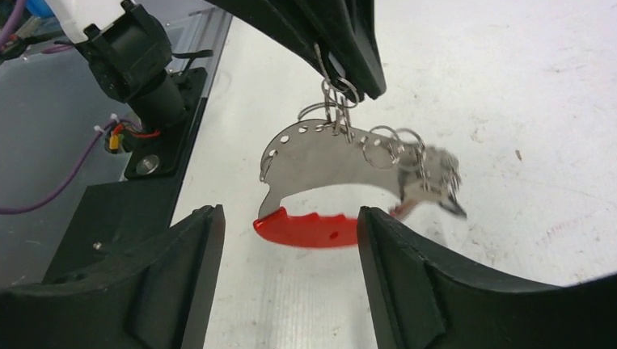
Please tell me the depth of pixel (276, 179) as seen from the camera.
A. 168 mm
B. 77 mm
A. 168 mm
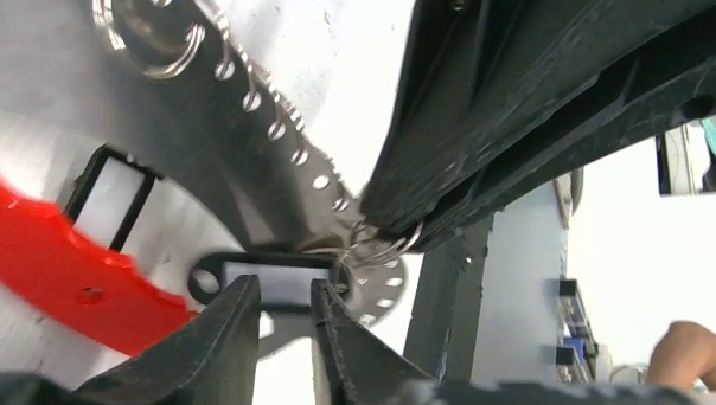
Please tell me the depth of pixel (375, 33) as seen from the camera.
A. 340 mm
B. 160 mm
A. 340 mm
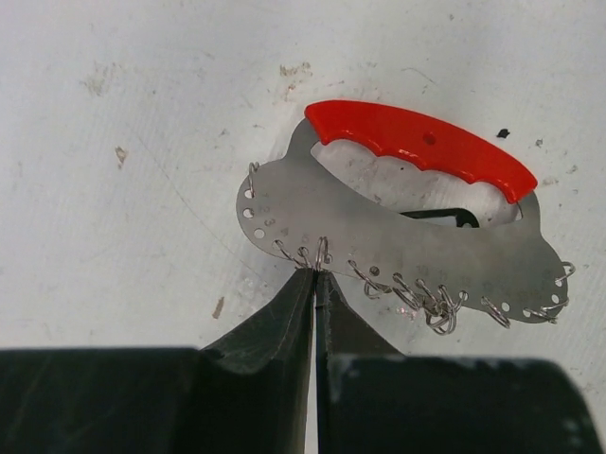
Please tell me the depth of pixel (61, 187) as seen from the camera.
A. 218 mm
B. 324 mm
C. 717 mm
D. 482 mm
A. 218 mm
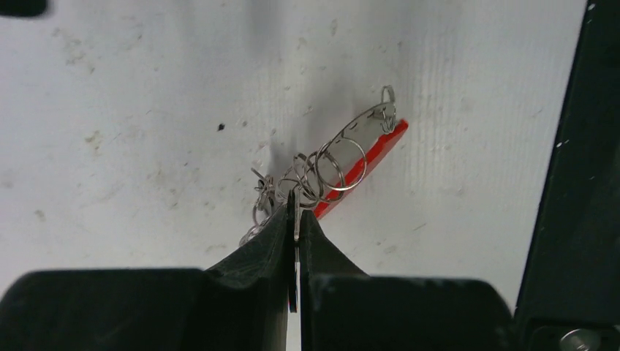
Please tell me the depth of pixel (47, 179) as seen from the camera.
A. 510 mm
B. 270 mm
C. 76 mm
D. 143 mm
B. 270 mm
